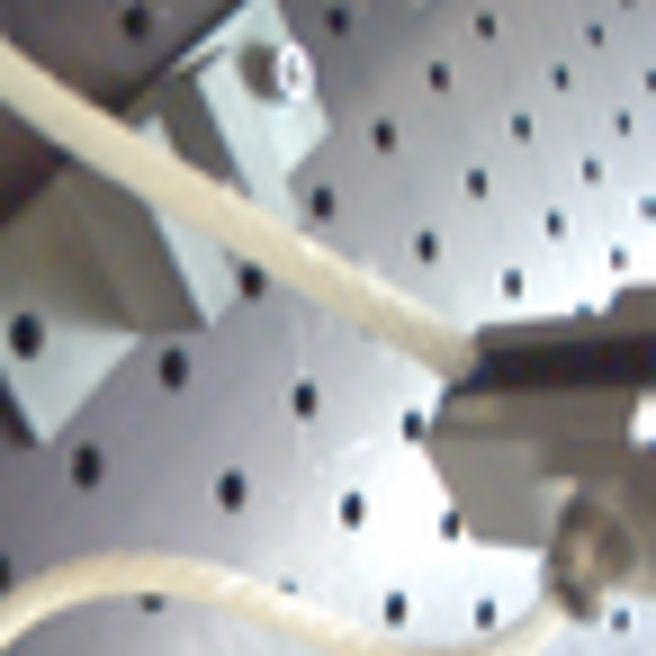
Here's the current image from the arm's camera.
(1) In this photo, does pixel <175, 4> lie less than 5.1 inches from the point the shot was taken from? True or false?
Solution: False.
(2) In this photo, does pixel <444, 570> lie less than 20 inches from the point the shot was taken from? True or false?
Solution: True.
(3) In this photo, does pixel <40, 435> lie less than 20 inches from the point the shot was taken from? True or false?
Solution: True.
(4) In this photo, does pixel <31, 345> lie less than 9 inches from the point the shot was taken from? True or false?
Solution: True.
